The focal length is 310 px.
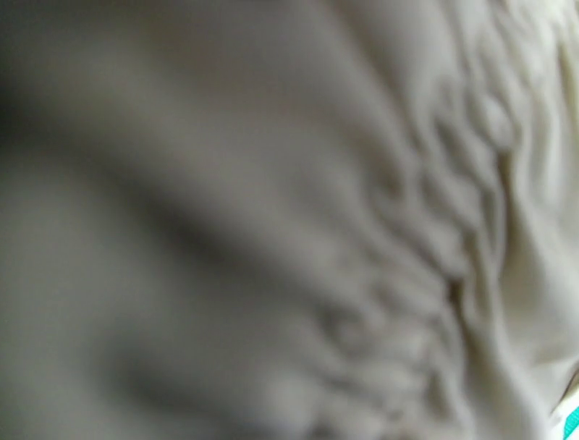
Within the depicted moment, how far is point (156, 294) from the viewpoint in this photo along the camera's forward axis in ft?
0.232

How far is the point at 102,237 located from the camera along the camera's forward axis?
0.064m

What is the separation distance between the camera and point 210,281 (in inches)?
2.96

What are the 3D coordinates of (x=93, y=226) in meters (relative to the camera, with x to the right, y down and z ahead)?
(-0.052, 0.003, 0.063)

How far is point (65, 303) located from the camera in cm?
6.3

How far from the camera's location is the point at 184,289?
73mm

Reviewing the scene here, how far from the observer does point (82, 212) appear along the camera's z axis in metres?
0.062

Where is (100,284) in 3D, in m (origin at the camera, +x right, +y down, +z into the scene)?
(-0.053, 0.019, 0.066)

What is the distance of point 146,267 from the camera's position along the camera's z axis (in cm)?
6.9

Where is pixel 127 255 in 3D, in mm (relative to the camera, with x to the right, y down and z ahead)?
(-43, 10, 67)

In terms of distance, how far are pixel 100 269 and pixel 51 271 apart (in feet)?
0.057

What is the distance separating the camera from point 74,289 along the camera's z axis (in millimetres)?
63

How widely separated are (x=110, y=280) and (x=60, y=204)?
2.4 centimetres

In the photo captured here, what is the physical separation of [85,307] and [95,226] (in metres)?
0.024

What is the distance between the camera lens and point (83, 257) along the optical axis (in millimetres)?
63
